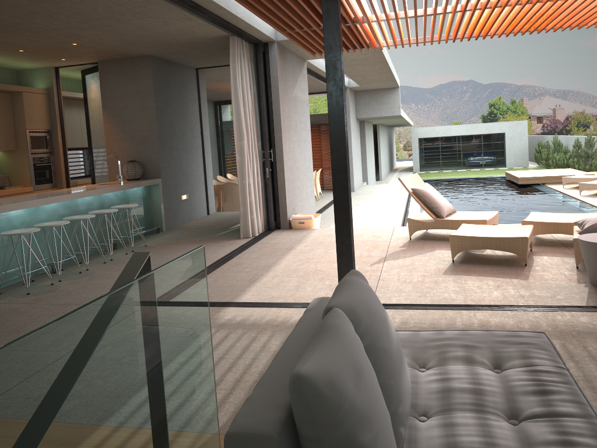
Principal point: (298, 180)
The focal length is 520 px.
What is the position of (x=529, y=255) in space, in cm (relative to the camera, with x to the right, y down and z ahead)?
(249, 81, 557)

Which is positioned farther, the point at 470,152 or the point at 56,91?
the point at 470,152

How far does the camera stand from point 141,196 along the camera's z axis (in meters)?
8.37

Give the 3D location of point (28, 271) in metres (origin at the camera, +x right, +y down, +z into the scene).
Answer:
(-3.04, 1.02, 5.79)

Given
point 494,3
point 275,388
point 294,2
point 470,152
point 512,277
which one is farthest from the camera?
point 470,152

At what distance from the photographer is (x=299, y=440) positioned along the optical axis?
3.82 feet

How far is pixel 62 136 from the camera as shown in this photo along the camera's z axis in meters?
9.16

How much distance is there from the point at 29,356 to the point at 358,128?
17.4 m

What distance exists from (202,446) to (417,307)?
97.9 inches

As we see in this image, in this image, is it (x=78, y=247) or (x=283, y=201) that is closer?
(x=78, y=247)

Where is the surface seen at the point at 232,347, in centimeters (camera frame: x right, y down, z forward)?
(-45, 113, 350)

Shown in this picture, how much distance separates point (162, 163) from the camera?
8767mm

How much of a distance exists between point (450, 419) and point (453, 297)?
271 cm

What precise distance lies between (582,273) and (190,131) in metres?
7.17

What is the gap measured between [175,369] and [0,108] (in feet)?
26.5

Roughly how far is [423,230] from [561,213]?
181cm

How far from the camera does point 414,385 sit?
2.00m

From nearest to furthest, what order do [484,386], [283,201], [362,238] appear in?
[484,386] < [362,238] < [283,201]

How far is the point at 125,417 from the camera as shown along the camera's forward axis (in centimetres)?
146

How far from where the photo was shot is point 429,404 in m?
1.86

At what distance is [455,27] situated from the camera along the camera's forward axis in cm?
747

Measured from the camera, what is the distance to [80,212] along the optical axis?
6866 mm

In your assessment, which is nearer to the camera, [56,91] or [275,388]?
[275,388]
